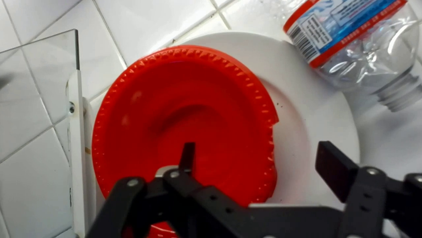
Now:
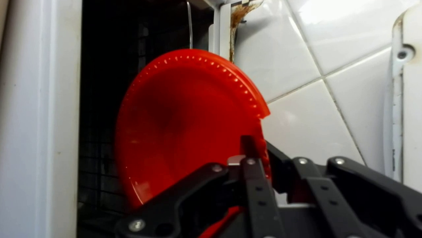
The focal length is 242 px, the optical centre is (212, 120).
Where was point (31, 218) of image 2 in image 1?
out of view
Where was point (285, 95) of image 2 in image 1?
[28, 143]
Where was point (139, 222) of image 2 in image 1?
on the gripper
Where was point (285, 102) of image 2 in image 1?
[28, 150]
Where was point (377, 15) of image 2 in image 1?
[84, 73]
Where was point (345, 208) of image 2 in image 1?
on the gripper
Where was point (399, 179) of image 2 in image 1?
[74, 212]
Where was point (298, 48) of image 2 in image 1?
[35, 100]
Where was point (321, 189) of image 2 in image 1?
on the gripper
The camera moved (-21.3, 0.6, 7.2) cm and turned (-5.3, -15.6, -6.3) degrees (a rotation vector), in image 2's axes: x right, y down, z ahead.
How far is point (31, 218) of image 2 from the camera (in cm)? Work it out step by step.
In image 1: out of view, so can't triangulate
Estimated depth ≈ 13.1 cm
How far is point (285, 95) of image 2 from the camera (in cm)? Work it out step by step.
In image 1: (28, 143)
Lens distortion: small
With the camera's turn undone = (28, 143) rotated by (5.3, 15.6, 6.3) degrees = (116, 105)
Disparity in x = 116 - 285 = -169 px
Pixels from centre = 116 - 212 = -96 px
Depth = (focal length × move right - pixels from centre × move ahead) / disparity = (242 × (-21.3) - (-96) × 7.2) / (-169) = (-5154.6 - (-691.2)) / (-169) = -4463.4 / (-169) = 26.4 cm
